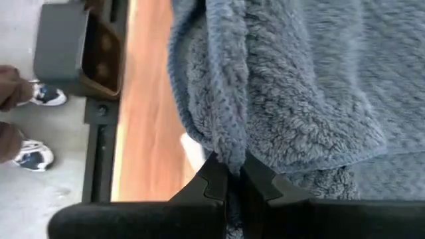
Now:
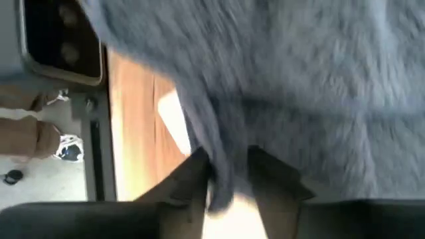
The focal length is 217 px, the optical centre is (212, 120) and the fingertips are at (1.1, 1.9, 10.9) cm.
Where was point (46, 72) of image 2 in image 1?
[82, 80]
